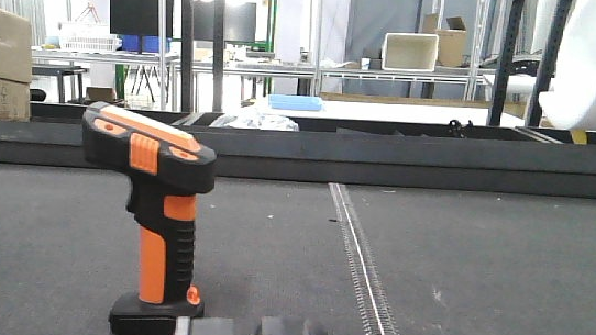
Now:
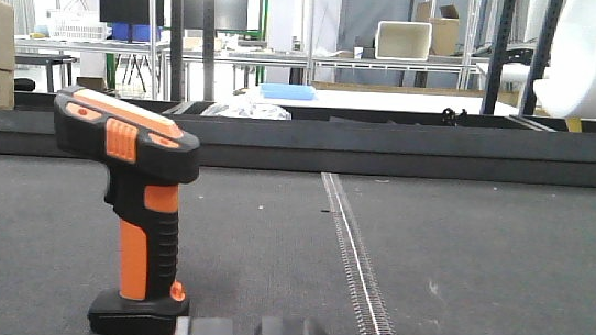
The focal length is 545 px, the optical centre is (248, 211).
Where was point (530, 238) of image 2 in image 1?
[532, 248]
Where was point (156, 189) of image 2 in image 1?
[175, 199]
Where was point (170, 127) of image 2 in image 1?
[189, 141]
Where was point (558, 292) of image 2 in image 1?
[558, 300]
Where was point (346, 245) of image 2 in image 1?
[353, 253]
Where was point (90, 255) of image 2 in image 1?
[108, 261]
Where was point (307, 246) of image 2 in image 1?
[315, 254]
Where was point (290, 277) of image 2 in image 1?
[300, 283]
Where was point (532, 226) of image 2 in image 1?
[535, 236]
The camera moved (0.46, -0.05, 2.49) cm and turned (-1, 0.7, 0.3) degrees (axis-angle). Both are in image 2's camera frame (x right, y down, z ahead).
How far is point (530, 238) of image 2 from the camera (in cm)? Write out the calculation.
In image 1: (532, 248)
Lens distortion: small
Without the rotation = (532, 248) rotated by (1, -0.7, -0.3) degrees = (523, 237)
Parallax in x = 523 − 530 = -7 px, too small to triangulate
Depth by eye ≈ 66.2 cm
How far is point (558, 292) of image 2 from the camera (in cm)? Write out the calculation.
In image 1: (558, 300)
Lens distortion: small
Without the rotation = (558, 300) rotated by (1, -0.7, -0.3) degrees = (549, 288)
Parallax in x = 549 − 558 = -9 px, too small to triangulate
Depth by eye ≈ 52.9 cm
